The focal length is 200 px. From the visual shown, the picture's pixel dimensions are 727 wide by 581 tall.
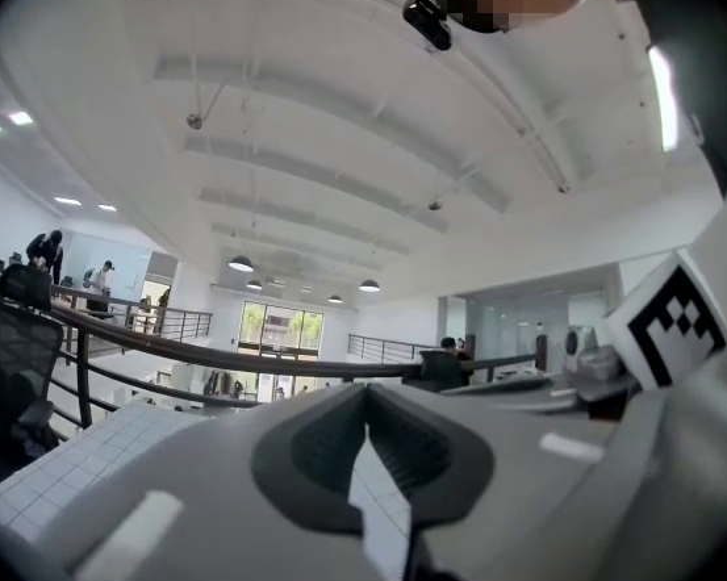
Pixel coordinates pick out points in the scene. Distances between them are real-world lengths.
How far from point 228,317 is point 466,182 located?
23.449 feet

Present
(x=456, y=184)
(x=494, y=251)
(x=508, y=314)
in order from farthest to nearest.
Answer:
1. (x=508, y=314)
2. (x=494, y=251)
3. (x=456, y=184)

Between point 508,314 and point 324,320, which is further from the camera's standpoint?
point 324,320

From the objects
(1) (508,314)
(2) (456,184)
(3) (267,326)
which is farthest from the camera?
(3) (267,326)

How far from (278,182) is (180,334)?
4.547 meters

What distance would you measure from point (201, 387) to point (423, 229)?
338.11 inches

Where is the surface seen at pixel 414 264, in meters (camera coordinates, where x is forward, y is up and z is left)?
(5.214, 0.689, -1.383)

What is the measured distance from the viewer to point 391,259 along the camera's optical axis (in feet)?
19.497

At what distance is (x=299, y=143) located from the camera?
8.104ft

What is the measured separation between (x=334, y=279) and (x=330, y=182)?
3927 millimetres

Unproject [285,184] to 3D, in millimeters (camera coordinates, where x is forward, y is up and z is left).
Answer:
(3358, 2030, 1484)

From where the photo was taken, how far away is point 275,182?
328.8 cm

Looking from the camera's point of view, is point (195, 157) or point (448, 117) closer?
point (448, 117)

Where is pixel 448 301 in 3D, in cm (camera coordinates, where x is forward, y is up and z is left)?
(488.1, -29.5, -220.1)

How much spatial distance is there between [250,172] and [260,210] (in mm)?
1055

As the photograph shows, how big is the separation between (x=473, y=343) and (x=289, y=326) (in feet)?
17.272

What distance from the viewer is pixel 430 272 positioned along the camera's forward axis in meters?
4.748

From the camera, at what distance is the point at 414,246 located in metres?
5.375

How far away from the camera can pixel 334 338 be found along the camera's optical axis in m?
6.291

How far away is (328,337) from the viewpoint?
20.500 ft

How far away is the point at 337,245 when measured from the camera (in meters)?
5.442

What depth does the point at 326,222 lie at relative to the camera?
179.68 inches
